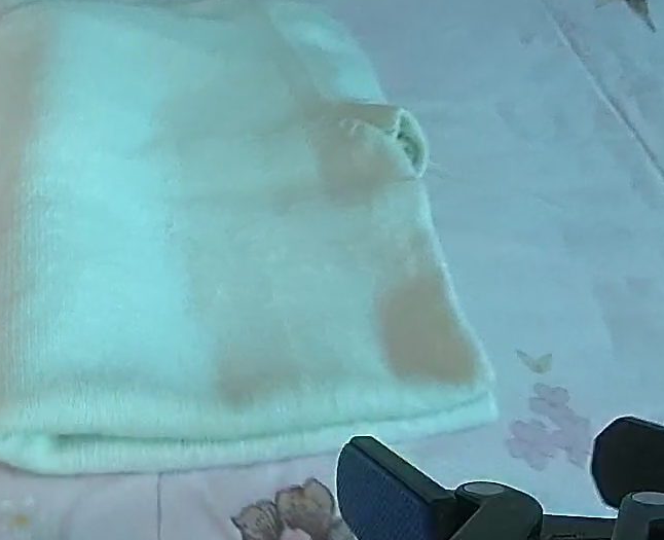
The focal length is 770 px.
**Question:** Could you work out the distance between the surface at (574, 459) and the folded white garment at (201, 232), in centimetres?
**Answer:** 16.6

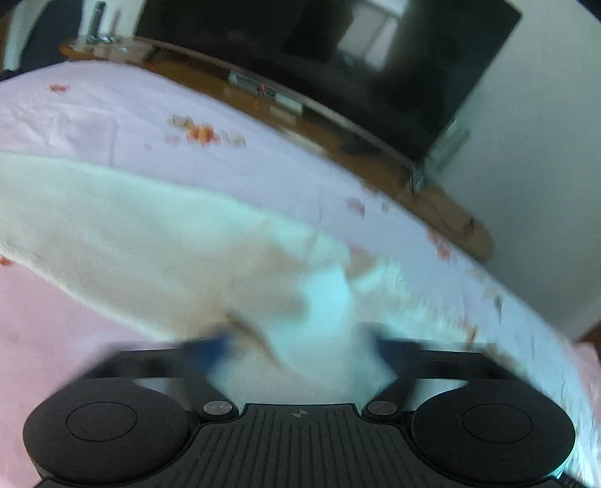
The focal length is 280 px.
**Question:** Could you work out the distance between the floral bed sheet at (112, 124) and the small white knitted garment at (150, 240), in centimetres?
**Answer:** 18.5

